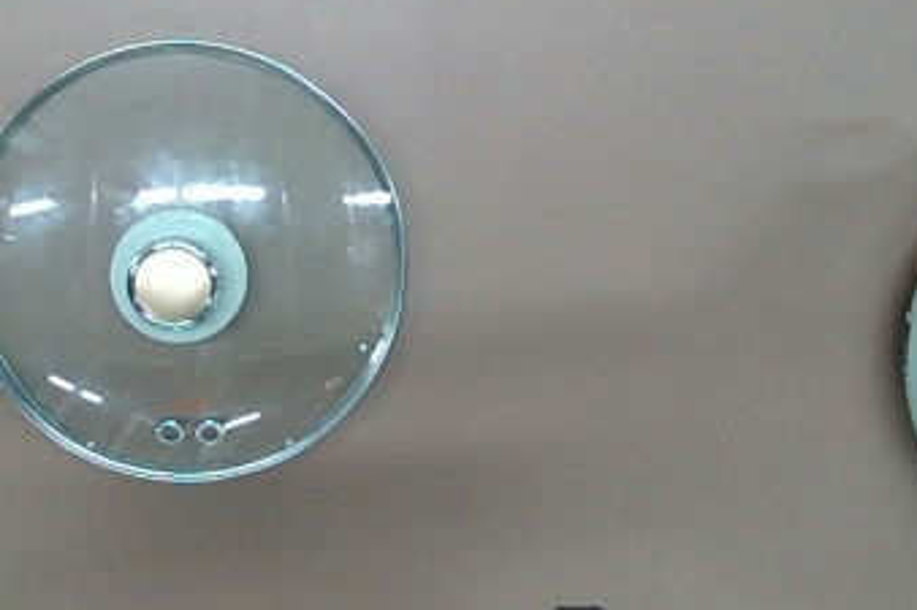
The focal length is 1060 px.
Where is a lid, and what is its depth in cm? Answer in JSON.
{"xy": [180, 261], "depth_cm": 51.3}
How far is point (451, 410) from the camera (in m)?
0.58
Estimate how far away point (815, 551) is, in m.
0.59
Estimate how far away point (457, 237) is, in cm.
57.3
